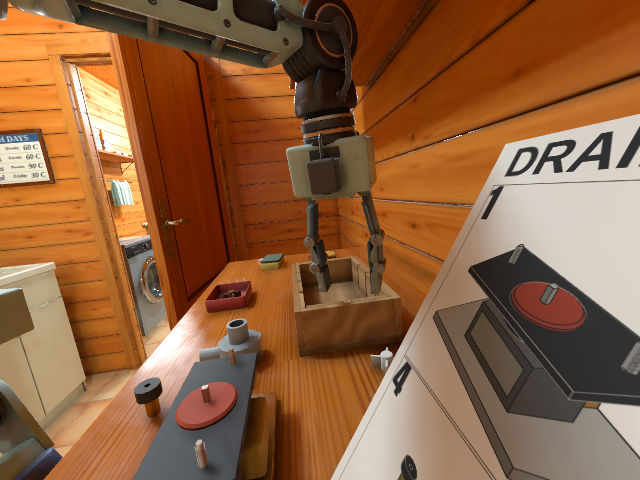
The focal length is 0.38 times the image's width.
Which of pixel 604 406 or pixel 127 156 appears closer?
pixel 604 406

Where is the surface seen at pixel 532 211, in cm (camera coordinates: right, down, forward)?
(11.3, -1.5, 14.0)

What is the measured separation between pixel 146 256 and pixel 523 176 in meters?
2.945

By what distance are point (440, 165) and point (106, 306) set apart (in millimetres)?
2221

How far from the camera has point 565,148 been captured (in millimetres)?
137

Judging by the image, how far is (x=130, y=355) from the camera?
1887 millimetres

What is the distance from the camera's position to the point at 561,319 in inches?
4.24

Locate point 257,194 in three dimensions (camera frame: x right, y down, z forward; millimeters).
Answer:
(-427, -311, 1806)

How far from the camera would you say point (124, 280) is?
1.854 metres

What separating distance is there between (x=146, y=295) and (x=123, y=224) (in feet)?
4.297

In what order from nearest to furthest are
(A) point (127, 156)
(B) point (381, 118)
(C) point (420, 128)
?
(C) point (420, 128), (B) point (381, 118), (A) point (127, 156)

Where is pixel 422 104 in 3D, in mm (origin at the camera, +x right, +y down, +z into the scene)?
(244, -323, 629)

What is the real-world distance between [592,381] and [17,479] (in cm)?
82.4

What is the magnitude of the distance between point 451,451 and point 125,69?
1264 mm

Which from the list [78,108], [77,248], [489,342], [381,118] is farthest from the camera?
[77,248]

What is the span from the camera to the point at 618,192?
107 mm

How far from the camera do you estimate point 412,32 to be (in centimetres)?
63.9

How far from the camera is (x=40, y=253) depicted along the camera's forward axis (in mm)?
1713

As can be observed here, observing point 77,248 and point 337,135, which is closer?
point 337,135

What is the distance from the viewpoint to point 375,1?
0.536m

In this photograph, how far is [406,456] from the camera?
0.499 ft

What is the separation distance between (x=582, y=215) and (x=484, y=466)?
116 mm

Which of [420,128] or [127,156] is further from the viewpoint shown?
[127,156]
